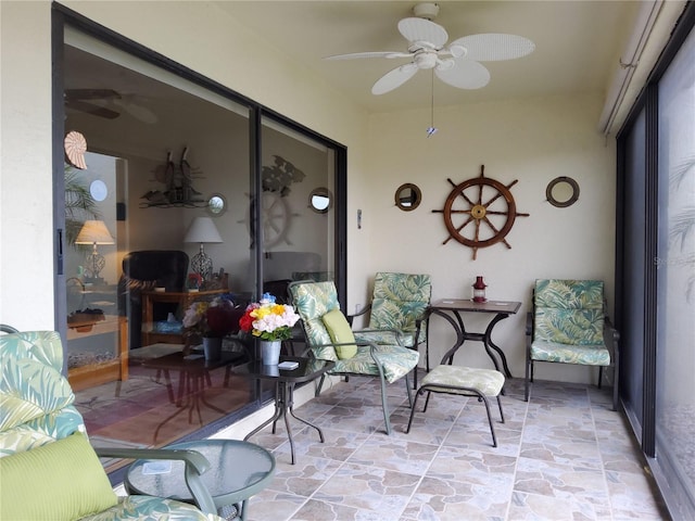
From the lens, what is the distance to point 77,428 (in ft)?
5.59

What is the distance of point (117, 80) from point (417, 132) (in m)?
3.29

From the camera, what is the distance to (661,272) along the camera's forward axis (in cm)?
276

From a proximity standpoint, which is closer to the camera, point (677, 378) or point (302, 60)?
point (677, 378)

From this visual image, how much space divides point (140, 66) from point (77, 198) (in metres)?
0.80

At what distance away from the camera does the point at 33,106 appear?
77.4 inches

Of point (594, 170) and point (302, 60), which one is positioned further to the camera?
point (594, 170)

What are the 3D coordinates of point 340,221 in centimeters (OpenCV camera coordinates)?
(-7, -36, 482)

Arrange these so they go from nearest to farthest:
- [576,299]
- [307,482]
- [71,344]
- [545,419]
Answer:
[71,344] → [307,482] → [545,419] → [576,299]

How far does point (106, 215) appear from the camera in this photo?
2.37 metres

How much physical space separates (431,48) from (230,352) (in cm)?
220

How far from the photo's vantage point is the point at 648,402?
2.88 metres

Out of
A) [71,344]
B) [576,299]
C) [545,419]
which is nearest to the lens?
[71,344]

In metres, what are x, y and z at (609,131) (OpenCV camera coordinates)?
(2.24, -1.10, 4.41)

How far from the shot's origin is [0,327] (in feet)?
5.59

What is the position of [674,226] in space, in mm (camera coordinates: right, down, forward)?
(1566, -164, 2463)

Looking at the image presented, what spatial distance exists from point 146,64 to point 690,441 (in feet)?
10.0

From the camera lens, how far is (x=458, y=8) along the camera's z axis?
9.75ft

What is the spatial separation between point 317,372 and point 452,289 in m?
2.38

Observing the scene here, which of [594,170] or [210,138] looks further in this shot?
[594,170]

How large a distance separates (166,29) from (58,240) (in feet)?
4.19

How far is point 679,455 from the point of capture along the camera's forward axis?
239 centimetres

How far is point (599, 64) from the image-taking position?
3.85 meters
